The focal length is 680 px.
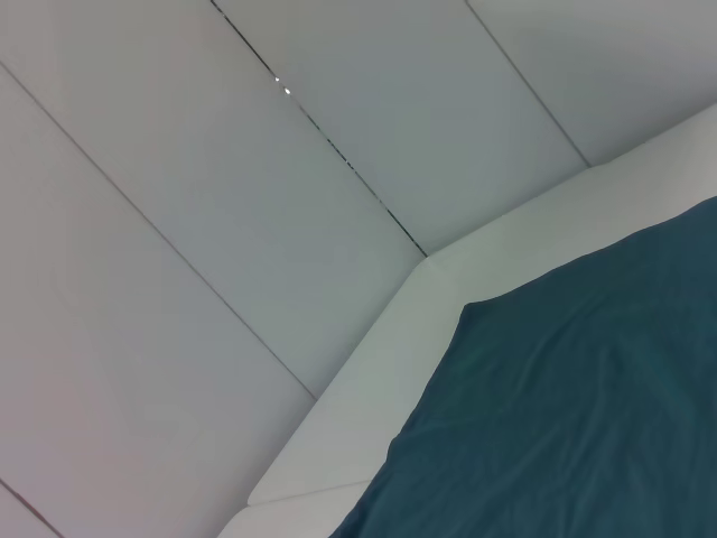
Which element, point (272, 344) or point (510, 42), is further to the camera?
point (272, 344)

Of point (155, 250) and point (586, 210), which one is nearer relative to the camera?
point (586, 210)

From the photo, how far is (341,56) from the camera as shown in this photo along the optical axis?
3.651ft

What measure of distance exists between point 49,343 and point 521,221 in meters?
0.69

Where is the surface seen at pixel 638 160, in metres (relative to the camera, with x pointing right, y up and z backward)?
(0.360, 0.147, -0.902)

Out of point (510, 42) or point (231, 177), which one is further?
point (231, 177)

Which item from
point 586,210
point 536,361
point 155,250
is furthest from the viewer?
point 155,250

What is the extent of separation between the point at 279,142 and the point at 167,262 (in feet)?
1.00

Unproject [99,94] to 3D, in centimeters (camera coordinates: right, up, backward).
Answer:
(-39.1, 26.2, -100.8)

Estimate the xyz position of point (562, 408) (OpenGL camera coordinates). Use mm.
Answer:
(163, -112, -561)

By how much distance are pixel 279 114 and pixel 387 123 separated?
195 mm

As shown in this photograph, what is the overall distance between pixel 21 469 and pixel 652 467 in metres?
0.75

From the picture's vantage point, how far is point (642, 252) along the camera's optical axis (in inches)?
26.83

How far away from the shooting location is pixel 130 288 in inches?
38.83

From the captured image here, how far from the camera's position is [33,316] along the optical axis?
0.91m

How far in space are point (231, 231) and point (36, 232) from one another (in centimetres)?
28.6

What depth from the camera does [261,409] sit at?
3.465ft

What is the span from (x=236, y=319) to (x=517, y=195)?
49.5 cm

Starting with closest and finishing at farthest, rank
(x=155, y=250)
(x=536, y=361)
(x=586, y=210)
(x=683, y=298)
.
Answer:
(x=683, y=298)
(x=536, y=361)
(x=586, y=210)
(x=155, y=250)

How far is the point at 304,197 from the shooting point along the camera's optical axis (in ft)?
3.92

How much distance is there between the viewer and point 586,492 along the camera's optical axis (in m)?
0.46

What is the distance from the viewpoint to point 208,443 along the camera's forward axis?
99.4cm

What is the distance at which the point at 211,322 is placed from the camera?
1.05 metres
